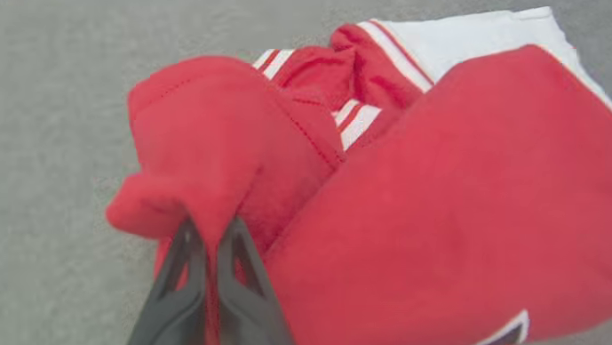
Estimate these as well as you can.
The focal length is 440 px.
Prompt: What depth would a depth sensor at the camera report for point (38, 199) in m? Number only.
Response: 0.197

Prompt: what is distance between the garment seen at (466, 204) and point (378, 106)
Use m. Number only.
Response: 0.130

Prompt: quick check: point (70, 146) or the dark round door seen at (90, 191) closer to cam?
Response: not in the image

